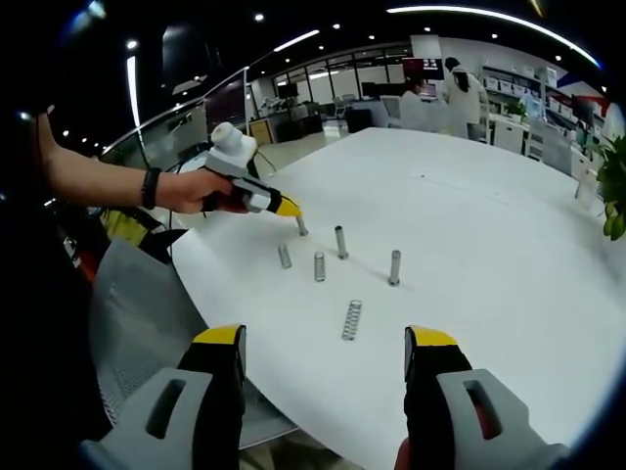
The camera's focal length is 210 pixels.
Prompt: Which is at less depth: point <220, 343> or point <361, 377>?
Response: point <220, 343>

Prompt: Range to point <318, 342>? (Unit: centimetres) Roughly is fine. Just the number.
Response: 23

Prompt: In terms of distance from the camera, does point <300, 132> exceed point <274, 363>?
Response: Yes.

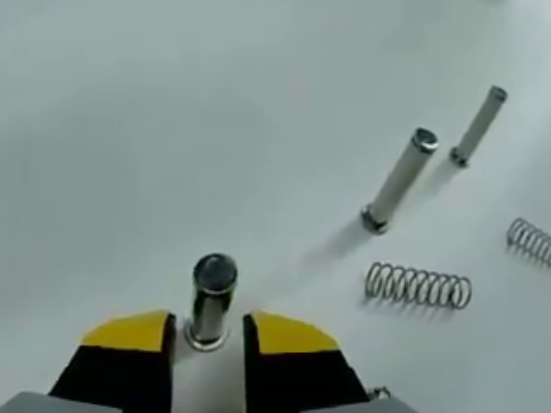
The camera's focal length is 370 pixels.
Prompt: Which is at less depth: point <234, 401> or point <114, 23>?
Response: point <234, 401>

Prompt: Range to point <213, 223>? (Unit: centimetres) Roughly is fine. Just the number.
Response: 17

Prompt: In terms of distance from the camera, does point <254, 332> exceed point <348, 263>?
Response: No.

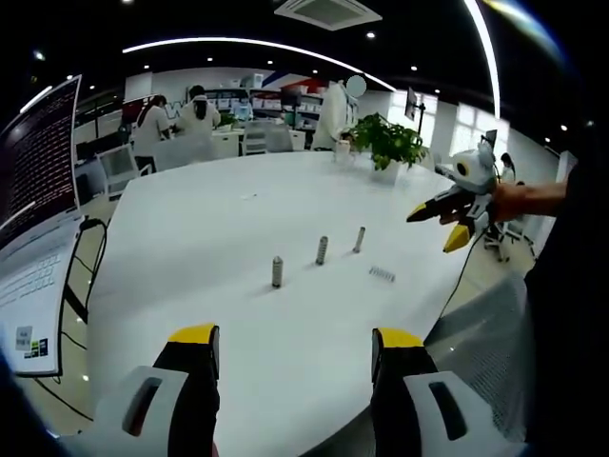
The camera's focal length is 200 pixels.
Prompt: Which is at less depth: point <164, 292> or point <433, 167>?
Response: point <164, 292>

Prompt: Range to point <424, 292>? (Unit: centimetres) Roughly is fine. Just the number.
Response: 33

Prompt: In terms of distance from the camera, does point <265, 162> exceed point <209, 111>?
Response: No.

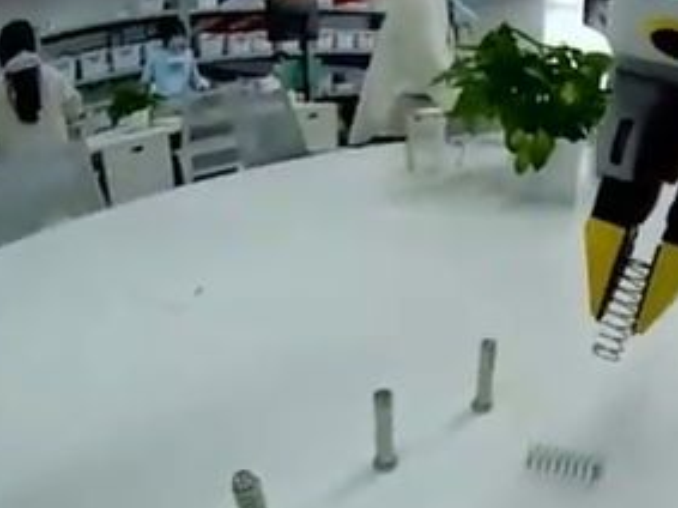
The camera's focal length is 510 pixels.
Prompt: Which is at less depth: point <499, 255> or point <554, 319>?
Response: point <554, 319>

Prompt: Range to point <142, 288>? (Unit: centimetres) Roughly is fine. Just the number.
Response: 62

Prompt: In terms of distance from the camera, does point <612, 180> exceed point <51, 327>?
Response: No.

